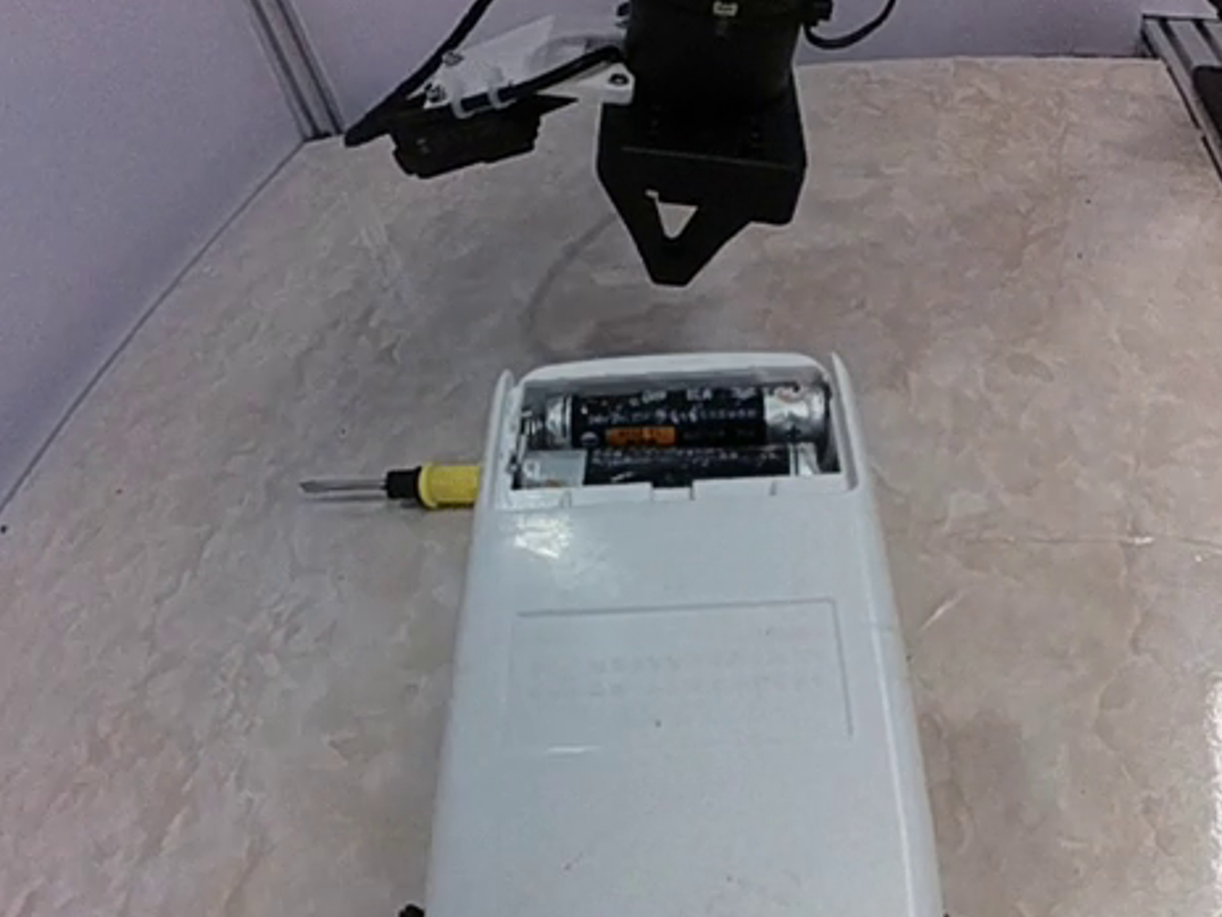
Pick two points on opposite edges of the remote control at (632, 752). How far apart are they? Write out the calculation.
Physical size ≈ 5.1 cm
Opposite edges: (443, 752), (920, 752)
Size in the image = 920 - 443 = 477 px
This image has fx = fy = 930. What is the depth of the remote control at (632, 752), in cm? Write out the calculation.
Depth = focal length * physical size / size in the image = 930 * 5.1 / 477 = 9.9 cm
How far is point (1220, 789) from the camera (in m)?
0.233
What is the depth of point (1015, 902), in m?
0.230
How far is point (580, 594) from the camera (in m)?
0.110
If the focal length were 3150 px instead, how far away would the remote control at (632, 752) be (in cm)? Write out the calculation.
Depth = focal length * physical size / size in the image = 3150 * 5.1 / 477 = 33.7 cm
